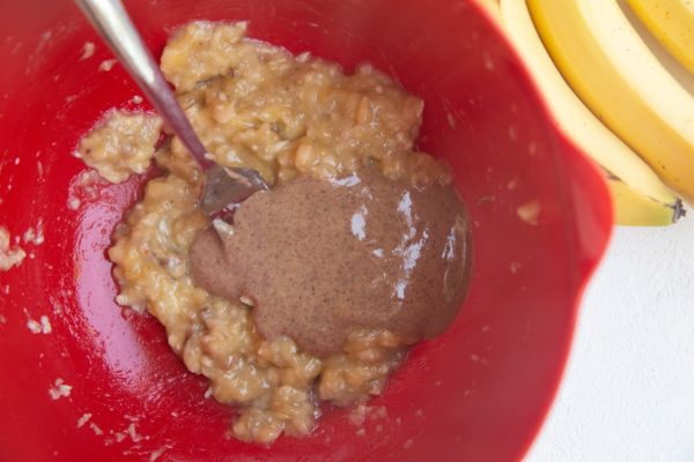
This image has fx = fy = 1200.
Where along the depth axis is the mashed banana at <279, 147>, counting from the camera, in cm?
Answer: About 40.9 cm
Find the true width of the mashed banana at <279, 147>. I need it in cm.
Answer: About 10.9 cm
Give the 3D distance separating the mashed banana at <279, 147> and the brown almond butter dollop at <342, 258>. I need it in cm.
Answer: About 4.4 cm
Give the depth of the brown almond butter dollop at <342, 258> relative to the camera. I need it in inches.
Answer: About 15.8 in
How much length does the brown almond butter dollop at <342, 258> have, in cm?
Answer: About 9.2 cm
